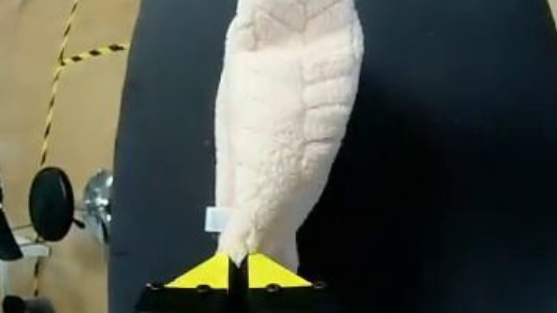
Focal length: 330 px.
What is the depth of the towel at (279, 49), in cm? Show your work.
True size ≈ 6.0 cm
Opposite edges: (225, 42), (360, 60)
Apparent size = sqrt((360 - 225)^2 + (60 - 42)^2) = 136 px
Depth = focal length * true size / apparent size = 330 * 6.0 / 136 = 14.6 cm
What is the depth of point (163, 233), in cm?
44.0
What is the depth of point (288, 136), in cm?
12.8
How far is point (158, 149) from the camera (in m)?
0.476
